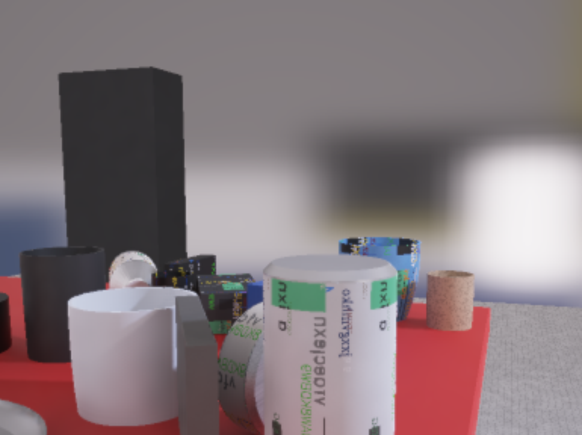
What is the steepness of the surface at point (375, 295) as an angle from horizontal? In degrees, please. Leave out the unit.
90
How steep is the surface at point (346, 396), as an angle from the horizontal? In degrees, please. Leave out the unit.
90
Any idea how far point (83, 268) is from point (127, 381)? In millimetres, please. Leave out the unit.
176
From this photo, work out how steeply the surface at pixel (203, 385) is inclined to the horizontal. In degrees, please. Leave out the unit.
90
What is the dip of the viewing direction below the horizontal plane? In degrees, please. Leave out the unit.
4
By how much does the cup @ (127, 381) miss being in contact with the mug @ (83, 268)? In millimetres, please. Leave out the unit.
83
